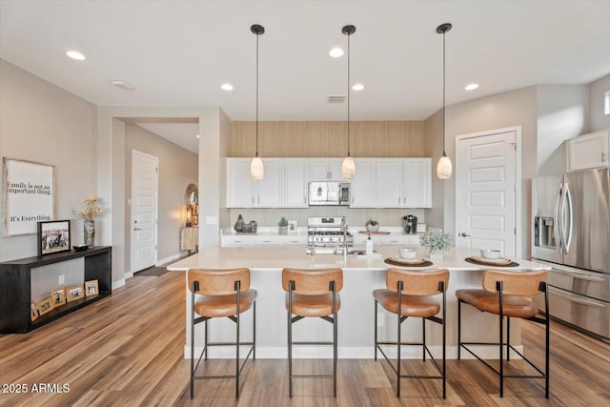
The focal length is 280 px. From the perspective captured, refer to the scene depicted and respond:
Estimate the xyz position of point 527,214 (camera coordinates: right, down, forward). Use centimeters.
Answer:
(298, 15, 369)

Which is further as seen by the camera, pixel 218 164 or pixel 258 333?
pixel 218 164

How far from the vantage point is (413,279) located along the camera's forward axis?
2002mm

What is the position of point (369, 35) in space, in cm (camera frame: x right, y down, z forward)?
(60, -157, 258)

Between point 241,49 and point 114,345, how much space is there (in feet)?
10.7

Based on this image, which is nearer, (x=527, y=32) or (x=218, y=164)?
(x=527, y=32)

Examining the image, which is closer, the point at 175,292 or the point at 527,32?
the point at 527,32

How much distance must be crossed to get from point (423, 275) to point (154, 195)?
5.84 meters

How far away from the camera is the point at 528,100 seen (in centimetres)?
366

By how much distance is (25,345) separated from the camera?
9.04ft

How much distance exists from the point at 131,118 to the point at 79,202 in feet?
4.96

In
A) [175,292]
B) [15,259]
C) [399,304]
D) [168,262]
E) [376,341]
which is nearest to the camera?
[399,304]

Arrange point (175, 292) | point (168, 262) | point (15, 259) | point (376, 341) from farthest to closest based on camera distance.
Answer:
1. point (168, 262)
2. point (175, 292)
3. point (15, 259)
4. point (376, 341)

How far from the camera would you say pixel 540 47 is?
2785mm

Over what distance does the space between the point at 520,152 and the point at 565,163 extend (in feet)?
1.64

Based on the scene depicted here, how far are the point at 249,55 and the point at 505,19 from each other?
2.39 m

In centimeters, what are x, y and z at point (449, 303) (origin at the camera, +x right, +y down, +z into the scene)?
(134, 93, 257)

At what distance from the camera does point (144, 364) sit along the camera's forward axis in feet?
8.04

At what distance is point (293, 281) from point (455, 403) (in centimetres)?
144

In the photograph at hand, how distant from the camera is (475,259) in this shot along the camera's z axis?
7.86 ft

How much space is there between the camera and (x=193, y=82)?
3559 millimetres

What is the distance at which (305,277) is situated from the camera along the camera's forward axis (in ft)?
6.58

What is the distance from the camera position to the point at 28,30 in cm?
252
